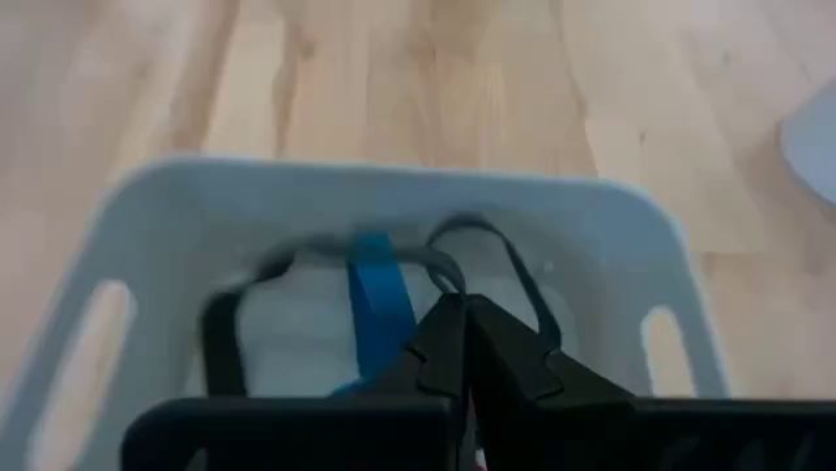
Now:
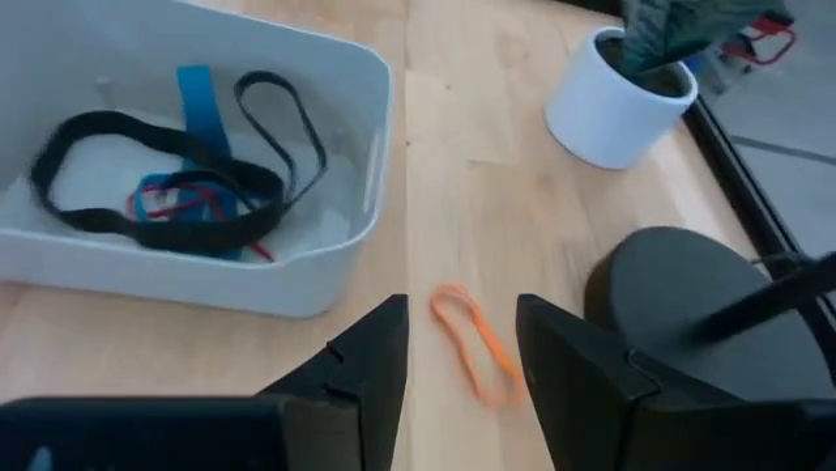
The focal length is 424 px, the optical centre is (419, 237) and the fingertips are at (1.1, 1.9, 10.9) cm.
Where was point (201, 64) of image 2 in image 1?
[377, 234]
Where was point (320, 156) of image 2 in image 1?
[535, 302]
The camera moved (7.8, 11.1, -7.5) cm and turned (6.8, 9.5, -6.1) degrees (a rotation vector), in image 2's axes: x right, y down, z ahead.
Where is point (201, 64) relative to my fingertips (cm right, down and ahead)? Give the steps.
Same point in image 1: (377, 234)
Lens distortion: small
With the camera's turn undone = (377, 234) rotated by (-6.8, -9.5, 6.1) degrees = (302, 277)
Shift in y = 277 − 64 = 213 px
Pixels from centre = 277 − 237 = 40 px
Depth = (focal length × move down − pixels from centre × move ahead) ÷ shift = (424 × 11.1 − 40 × (-7.5)) ÷ 213 = (4706.4 − (-300)) ÷ 213 = 5006.4 ÷ 213 = 23.5 cm
Right of the camera ≈ -12.2 cm
Down from the camera ≈ -9.7 cm
Offset = (right, down, depth) − fingertips = (-12.2, -9.7, 23.5) − (1.1, 1.9, 10.9) = (-13.3, -11.6, 12.6) cm
Is that point where the fingertips would close? no
